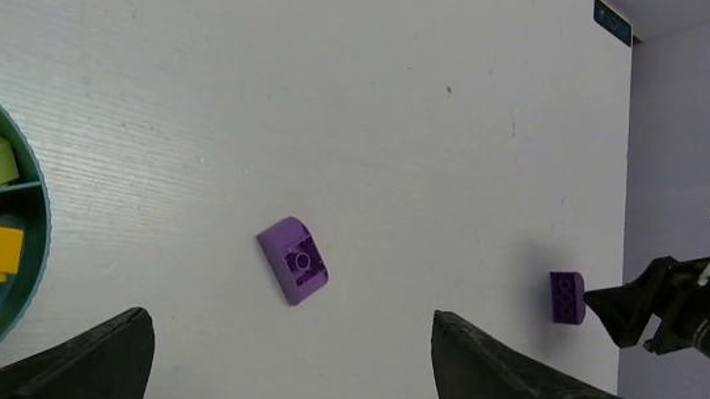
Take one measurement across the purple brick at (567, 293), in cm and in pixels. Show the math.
Real size ~ 6.1 cm
Endpoints: (567, 272), (567, 323)
Size in the image = 323 - 272 = 51 px
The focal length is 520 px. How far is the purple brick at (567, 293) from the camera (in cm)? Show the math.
Distance from the camera = focal length * real size / size in the image = 520 * 6.1 / 51 = 62.2 cm
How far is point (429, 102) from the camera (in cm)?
49.9
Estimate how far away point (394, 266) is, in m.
0.474
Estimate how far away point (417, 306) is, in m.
0.491
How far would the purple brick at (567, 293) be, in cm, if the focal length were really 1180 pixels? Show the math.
Distance from the camera = focal length * real size / size in the image = 1180 * 6.1 / 51 = 141.1 cm
